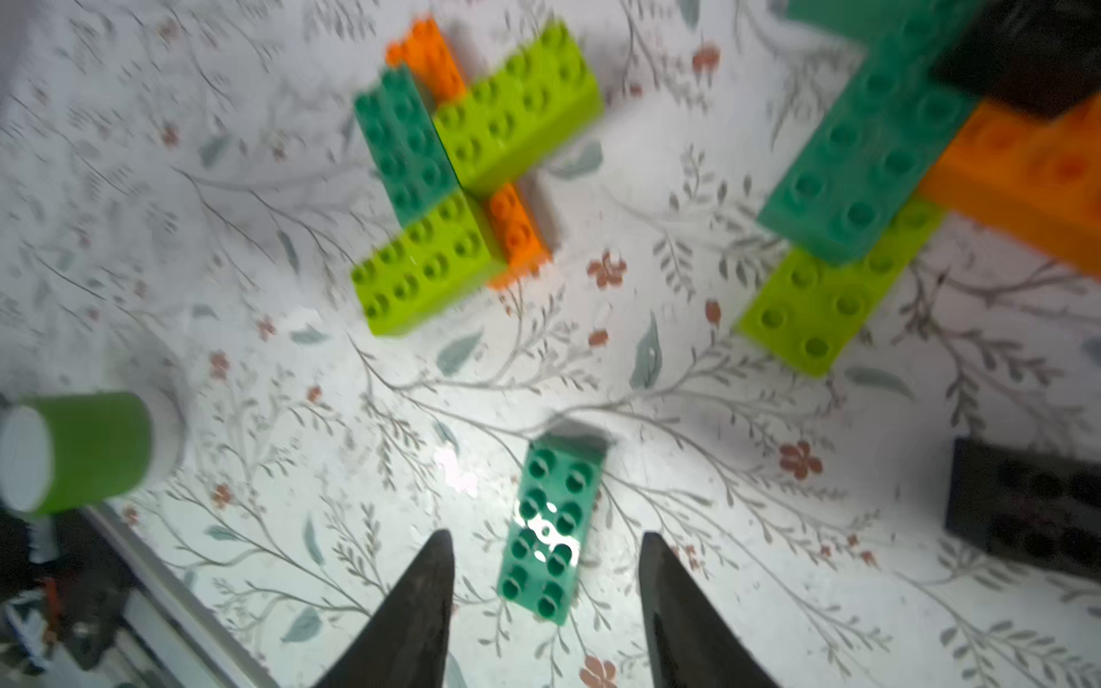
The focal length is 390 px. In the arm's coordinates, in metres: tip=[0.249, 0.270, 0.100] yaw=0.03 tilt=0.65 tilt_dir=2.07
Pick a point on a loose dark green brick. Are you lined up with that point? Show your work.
Loose dark green brick: at (550, 524)
Spot straight below the gripper: (600, 487)
Gap right in the image ~ -0.020 m
Gap up in the image ~ -0.015 m
Image right, in the arm's axes = (cos(yaw), sin(yaw)) = (cos(0.03), sin(0.03)) = (1.000, 0.030)
Image up, in the arm's axes = (-sin(yaw), cos(yaw)) = (-0.030, 1.000)
Move = gap right * image right + gap up * image up = -0.020 * (1.000, 0.030) + (-0.015) * (-0.030, 1.000) = (-0.020, -0.016) m
Goal = tip + move = (0.249, 0.270) + (-0.020, -0.016) = (0.229, 0.254) m
Length of the move = sqrt((-0.020)**2 + (-0.016)**2) = 0.026 m
Lined up (within 0.02 m)? 0.026 >= 0.02, so no
